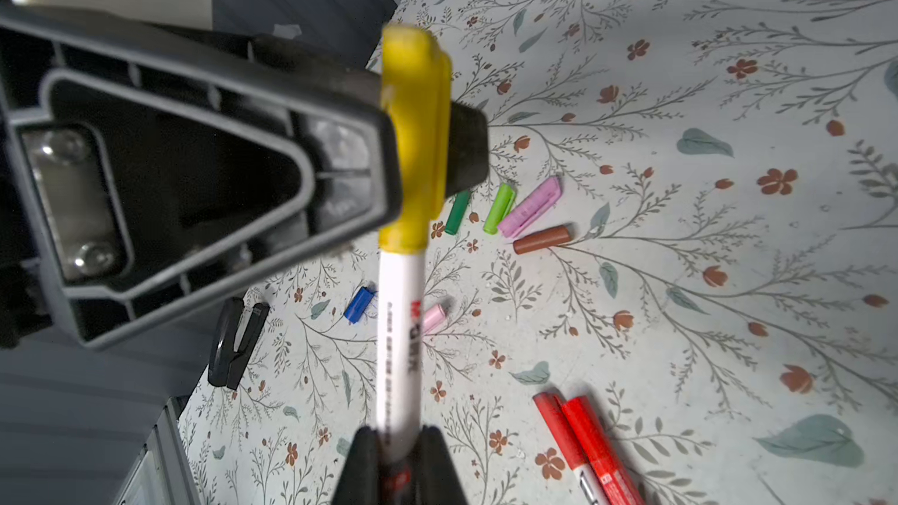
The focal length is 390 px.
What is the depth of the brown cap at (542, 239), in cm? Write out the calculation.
Real span: about 4.1 cm
Endpoints: (513, 247), (569, 232)
Span in pixels = sqrt((569 - 513)^2 + (247 - 232)^2) = 58 px
Depth = focal length * real span / span in pixels = 390 * 4.1 / 58 = 27.6 cm
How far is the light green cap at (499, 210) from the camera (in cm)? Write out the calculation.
Real span: about 4.2 cm
Endpoints: (490, 234), (510, 185)
Span in pixels = sqrt((510 - 490)^2 + (234 - 185)^2) = 53 px
Depth = focal length * real span / span in pixels = 390 * 4.2 / 53 = 30.9 cm
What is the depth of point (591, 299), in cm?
26.0
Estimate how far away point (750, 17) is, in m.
0.264
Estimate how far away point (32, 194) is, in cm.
7.4
